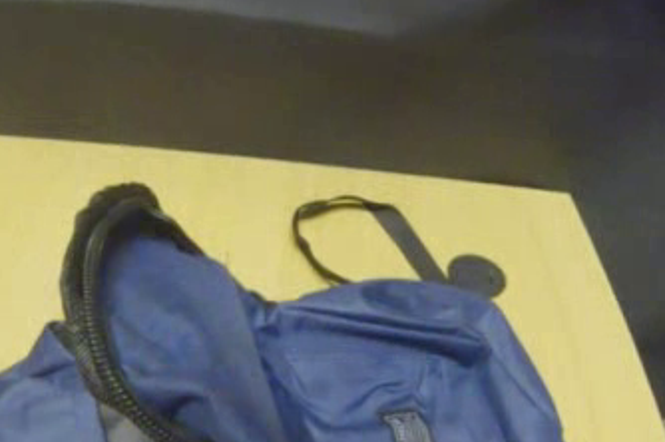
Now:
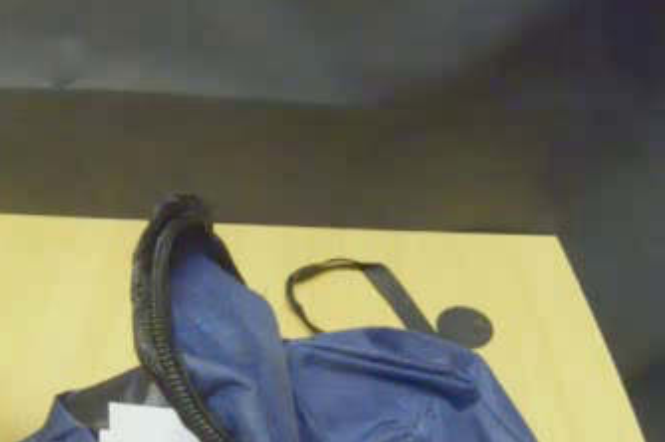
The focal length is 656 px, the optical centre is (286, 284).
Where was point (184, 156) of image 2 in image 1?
[195, 76]
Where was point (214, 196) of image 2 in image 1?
[220, 125]
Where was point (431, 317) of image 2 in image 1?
[442, 263]
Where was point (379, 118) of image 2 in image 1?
[402, 52]
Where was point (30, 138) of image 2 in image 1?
[33, 55]
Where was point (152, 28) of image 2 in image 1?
out of view
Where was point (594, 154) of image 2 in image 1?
[619, 109]
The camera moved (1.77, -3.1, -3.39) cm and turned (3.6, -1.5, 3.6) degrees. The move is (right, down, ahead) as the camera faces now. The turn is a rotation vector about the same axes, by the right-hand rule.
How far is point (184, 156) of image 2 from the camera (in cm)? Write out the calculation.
In image 1: (195, 76)
Lens distortion: too large to triangulate
Estimated depth ≈ 65.2 cm
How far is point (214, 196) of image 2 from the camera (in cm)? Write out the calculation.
In image 1: (220, 125)
Lens distortion: too large to triangulate
Estimated depth ≈ 69.5 cm
